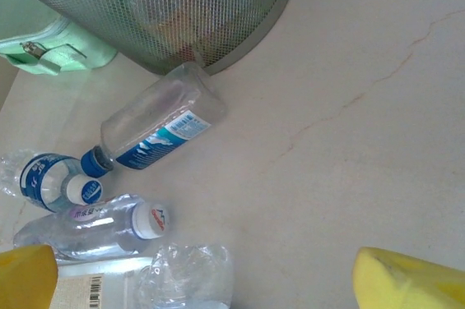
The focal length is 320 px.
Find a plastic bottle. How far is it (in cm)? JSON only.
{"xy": [114, 228], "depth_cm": 27.8}
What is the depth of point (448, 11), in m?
0.236
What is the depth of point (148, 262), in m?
0.270
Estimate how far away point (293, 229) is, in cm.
24.4
